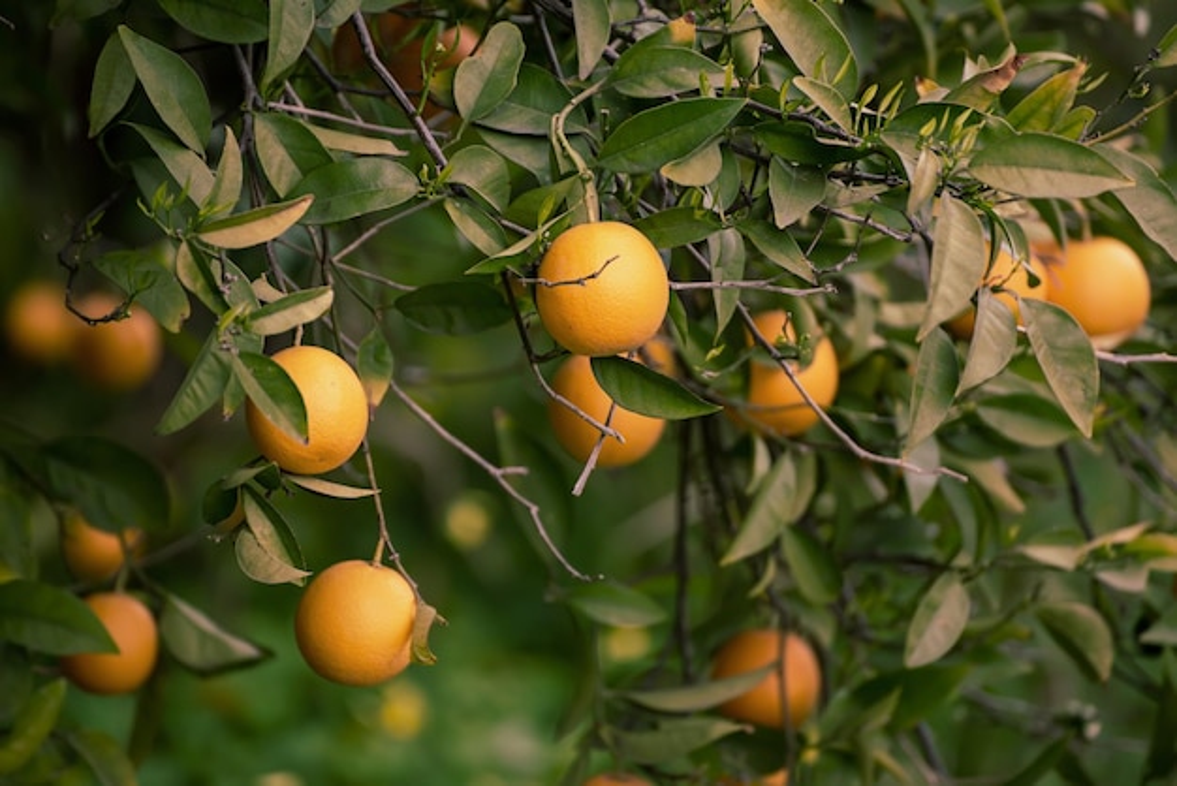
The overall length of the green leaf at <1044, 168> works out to 3.3 in.
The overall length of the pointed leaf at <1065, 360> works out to 3.0 in.
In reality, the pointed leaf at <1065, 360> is 1.2 in wide.
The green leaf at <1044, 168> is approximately 1.3 in in width.
